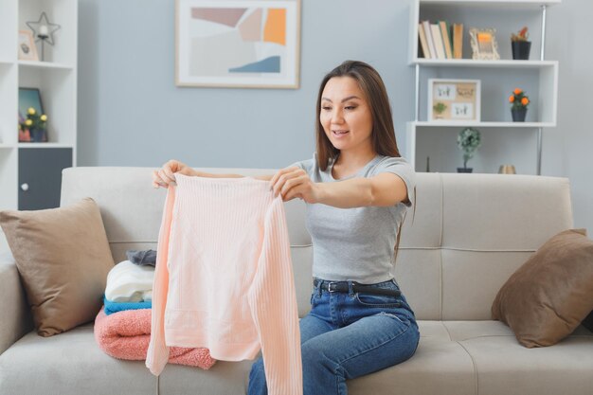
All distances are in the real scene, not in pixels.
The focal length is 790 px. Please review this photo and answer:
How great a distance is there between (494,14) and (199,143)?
1747 millimetres

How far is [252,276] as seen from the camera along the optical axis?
5.95ft

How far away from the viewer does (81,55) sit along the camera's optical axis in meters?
4.30

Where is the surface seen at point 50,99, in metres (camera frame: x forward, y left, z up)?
(4.18, 1.30, 0.51)

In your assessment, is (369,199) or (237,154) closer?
(369,199)

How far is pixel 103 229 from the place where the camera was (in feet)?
8.27

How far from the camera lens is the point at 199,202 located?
1.87 metres

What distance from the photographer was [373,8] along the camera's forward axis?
4.29m

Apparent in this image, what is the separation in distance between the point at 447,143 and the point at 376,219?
2.37m

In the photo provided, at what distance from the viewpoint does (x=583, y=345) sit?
2.24 meters

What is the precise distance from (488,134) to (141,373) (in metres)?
2.81

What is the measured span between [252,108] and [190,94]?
344mm

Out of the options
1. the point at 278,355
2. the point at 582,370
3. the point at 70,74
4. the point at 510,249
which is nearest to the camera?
the point at 278,355

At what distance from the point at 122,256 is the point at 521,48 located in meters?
2.49

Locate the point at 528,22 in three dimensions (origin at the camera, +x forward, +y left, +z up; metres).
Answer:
(4.29, -1.25, 0.95)

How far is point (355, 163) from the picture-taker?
2.19 m

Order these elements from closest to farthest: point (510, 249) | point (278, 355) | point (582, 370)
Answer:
point (278, 355), point (582, 370), point (510, 249)

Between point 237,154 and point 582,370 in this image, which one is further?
point 237,154

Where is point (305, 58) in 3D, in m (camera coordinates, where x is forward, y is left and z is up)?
(4.31, -0.05, 0.76)

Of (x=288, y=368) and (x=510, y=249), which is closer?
(x=288, y=368)

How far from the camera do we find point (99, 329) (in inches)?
83.4

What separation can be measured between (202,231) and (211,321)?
0.69 ft

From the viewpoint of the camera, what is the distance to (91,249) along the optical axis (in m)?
2.40
